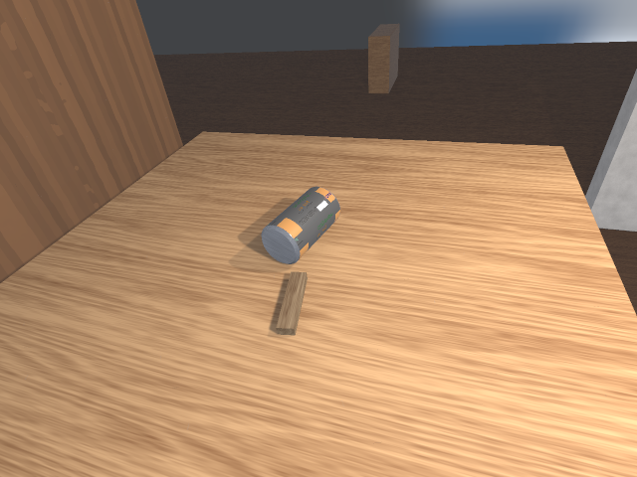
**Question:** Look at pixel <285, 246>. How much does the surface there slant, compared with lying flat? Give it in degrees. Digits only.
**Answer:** 90

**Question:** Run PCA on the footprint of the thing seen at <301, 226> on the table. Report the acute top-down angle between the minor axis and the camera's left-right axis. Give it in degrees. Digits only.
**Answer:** 36

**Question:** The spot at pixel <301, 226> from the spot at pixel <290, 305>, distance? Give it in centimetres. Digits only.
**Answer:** 11.4

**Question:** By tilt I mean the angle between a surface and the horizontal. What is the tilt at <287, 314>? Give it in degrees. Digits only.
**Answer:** 0

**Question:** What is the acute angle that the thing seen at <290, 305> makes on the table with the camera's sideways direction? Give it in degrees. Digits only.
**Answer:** 83

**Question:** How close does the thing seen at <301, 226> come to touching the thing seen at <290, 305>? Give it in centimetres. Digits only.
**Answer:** 1.8

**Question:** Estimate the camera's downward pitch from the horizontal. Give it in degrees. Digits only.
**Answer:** 37

